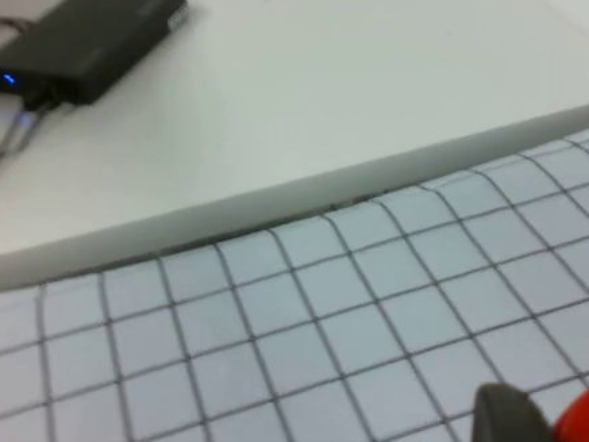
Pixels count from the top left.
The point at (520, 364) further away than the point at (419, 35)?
nope
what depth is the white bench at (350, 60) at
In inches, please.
30.5 in
